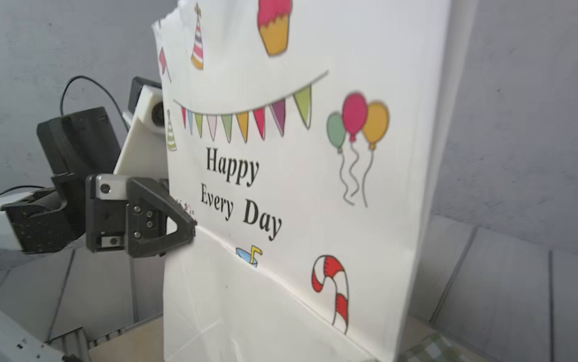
how far is the spot at (320, 219) from the bag at (301, 175) in real life
[centimeters] No need to be exact.
2
Can you estimate how far the spot at (102, 226) is from the spot at (318, 209), in centimeters? No need to be exact.
21
In three-dimensional space, how far apart are the spot at (399, 34) and the spot at (196, 68), in centimeters? No need to be exact.
13
